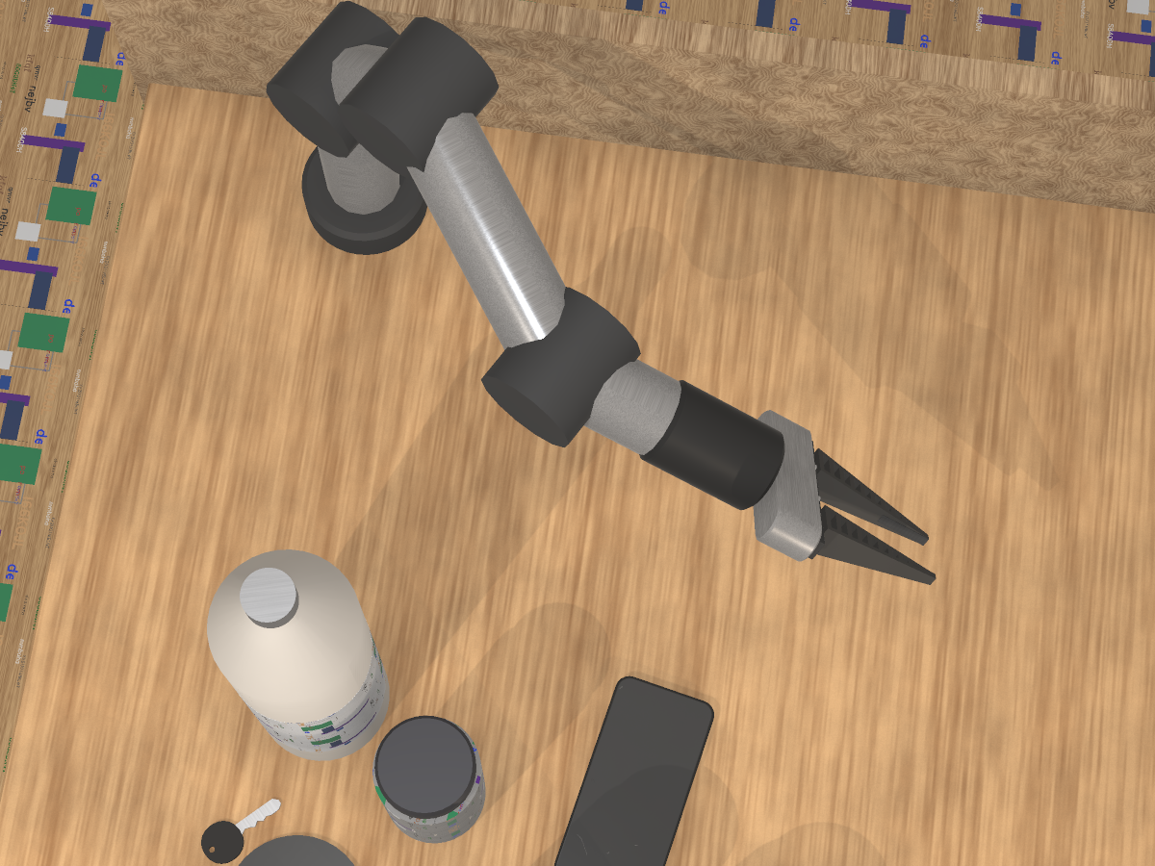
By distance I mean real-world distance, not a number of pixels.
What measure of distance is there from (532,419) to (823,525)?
19.1cm

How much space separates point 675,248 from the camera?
158.3 centimetres

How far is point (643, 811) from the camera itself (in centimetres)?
146.1

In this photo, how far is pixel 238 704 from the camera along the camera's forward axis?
148.6cm

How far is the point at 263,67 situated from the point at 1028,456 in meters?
0.60

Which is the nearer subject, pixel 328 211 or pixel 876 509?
pixel 876 509

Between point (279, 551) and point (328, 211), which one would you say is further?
point (328, 211)

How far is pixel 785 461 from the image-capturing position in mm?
1385

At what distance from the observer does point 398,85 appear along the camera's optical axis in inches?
51.45

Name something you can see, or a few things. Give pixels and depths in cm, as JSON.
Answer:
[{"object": "bottle", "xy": [299, 653], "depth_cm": 122.8}, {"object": "key", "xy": [232, 834], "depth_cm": 145.9}]

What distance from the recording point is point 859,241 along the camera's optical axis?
1587 millimetres

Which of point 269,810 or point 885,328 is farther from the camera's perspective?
point 885,328

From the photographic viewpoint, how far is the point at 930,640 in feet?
4.94

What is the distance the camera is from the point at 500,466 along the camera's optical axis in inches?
60.47

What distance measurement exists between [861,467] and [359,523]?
1.142 feet

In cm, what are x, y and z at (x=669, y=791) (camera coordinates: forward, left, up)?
(146.5, -6.0, -23.6)

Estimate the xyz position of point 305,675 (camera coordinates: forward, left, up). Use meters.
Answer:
(1.242, 0.152, -0.136)

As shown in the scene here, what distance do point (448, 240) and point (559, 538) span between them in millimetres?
272
